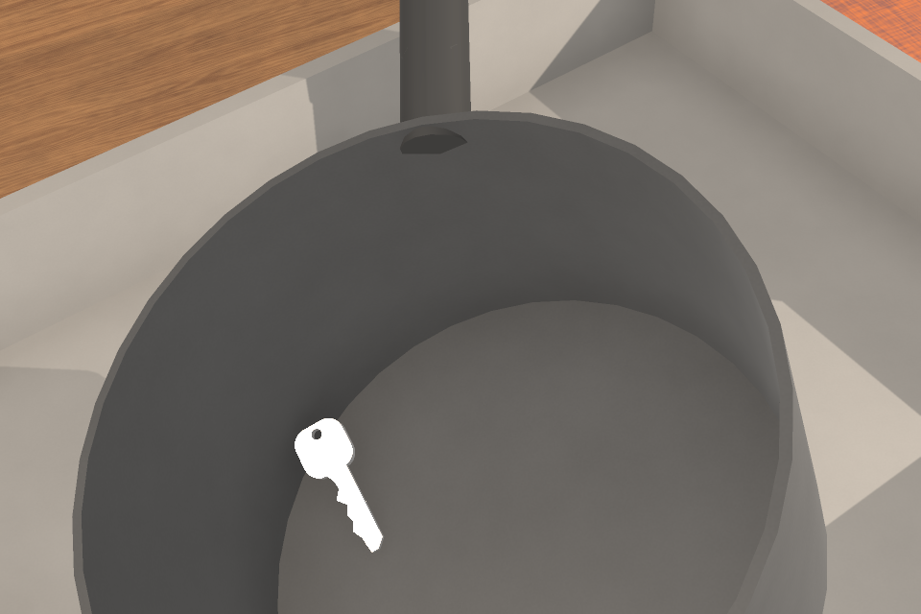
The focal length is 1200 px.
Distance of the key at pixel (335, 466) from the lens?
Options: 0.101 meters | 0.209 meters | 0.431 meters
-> 0.431 meters
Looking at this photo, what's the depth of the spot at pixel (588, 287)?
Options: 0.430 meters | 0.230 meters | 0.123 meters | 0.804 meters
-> 0.430 meters
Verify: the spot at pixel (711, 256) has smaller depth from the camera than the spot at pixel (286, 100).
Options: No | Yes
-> Yes
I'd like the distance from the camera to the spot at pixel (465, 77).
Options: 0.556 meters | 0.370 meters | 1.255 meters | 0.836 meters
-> 0.370 meters
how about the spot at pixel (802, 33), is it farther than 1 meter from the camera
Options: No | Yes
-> No
